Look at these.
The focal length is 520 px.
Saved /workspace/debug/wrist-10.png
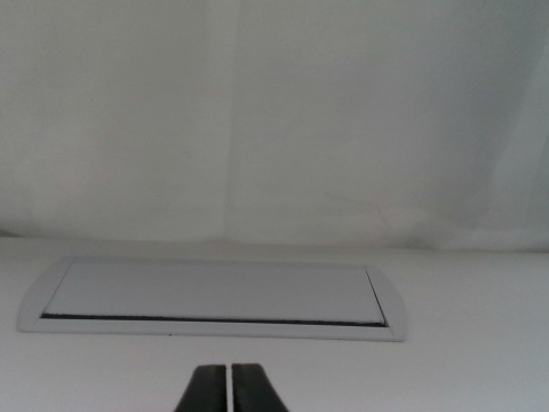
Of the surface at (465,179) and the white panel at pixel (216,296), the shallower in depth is the white panel at pixel (216,296).
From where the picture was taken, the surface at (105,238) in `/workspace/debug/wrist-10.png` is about fifty-seven centimetres away.
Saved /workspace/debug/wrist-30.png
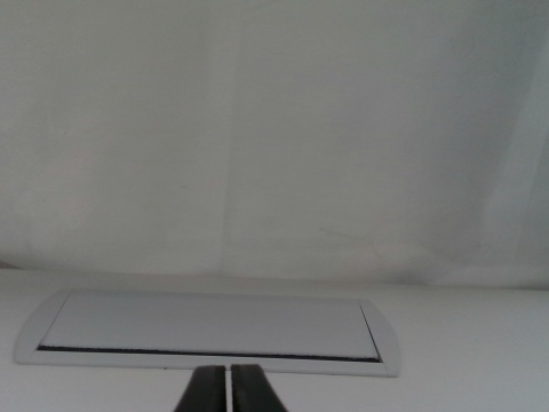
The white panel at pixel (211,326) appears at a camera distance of forty-nine centimetres.
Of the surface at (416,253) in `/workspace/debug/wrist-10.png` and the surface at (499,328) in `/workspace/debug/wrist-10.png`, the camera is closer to the surface at (499,328) in `/workspace/debug/wrist-10.png`.
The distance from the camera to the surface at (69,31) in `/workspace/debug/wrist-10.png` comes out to forty-six centimetres.
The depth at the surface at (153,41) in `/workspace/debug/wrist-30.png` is forty-seven centimetres.
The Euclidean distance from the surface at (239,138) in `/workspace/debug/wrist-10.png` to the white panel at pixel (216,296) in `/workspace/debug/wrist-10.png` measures sixteen centimetres.
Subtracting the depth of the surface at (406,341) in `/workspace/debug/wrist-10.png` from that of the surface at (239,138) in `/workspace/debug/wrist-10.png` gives eight centimetres.
